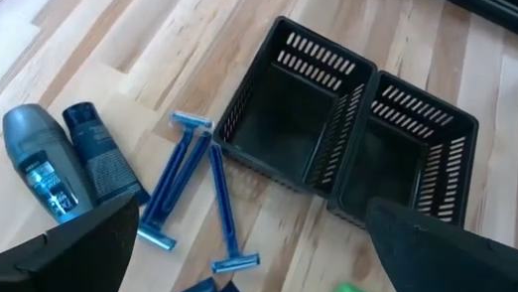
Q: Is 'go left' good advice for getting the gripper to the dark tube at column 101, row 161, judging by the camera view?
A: yes
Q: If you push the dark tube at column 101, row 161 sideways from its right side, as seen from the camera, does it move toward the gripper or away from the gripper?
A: away from the gripper
